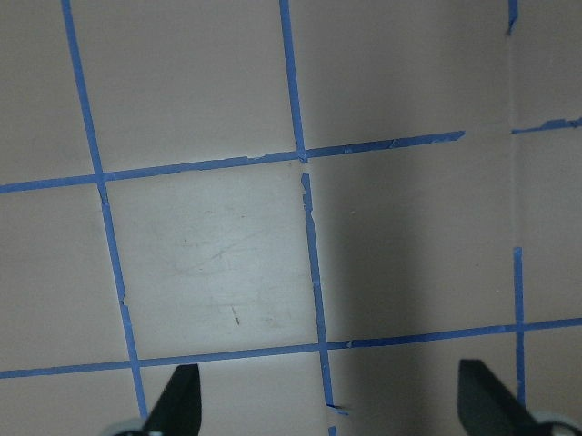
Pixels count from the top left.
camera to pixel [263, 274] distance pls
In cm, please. 51.0 centimeters.
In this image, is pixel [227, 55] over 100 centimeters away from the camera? No.
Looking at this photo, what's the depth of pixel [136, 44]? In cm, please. 46.6 centimeters.
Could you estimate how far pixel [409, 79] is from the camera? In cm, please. 46.5 centimeters.
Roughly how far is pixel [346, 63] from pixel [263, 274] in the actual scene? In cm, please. 26.2 centimeters.
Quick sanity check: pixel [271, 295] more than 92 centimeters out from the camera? No.
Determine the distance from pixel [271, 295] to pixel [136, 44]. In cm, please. 32.7 centimeters.
